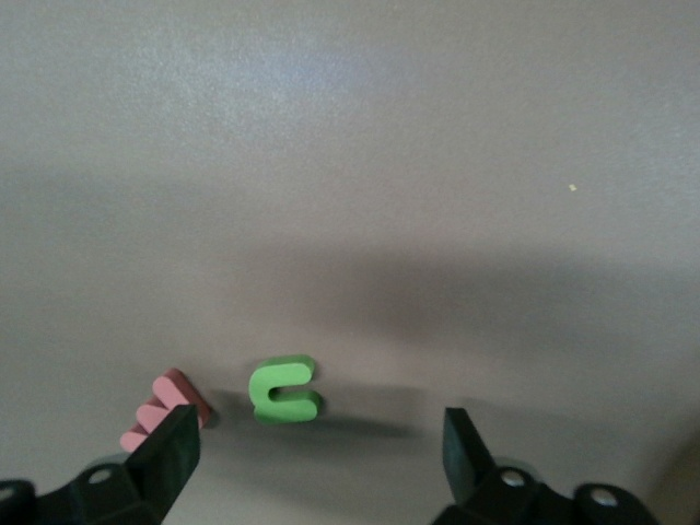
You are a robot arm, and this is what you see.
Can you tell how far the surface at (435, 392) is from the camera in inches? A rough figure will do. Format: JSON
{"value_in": 6}
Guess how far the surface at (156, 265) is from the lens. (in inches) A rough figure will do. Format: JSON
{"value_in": 6}
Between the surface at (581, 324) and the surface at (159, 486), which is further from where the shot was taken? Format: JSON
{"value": "surface at (581, 324)"}
